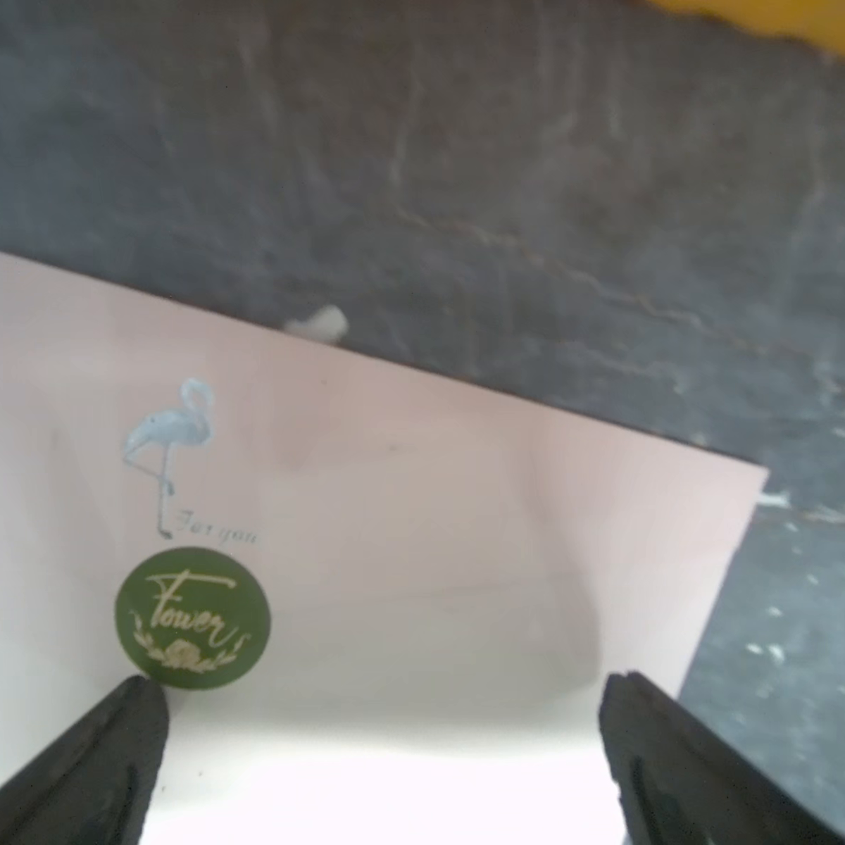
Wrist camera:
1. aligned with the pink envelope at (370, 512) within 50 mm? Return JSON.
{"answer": true}
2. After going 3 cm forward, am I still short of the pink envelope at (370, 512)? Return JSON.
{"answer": false}
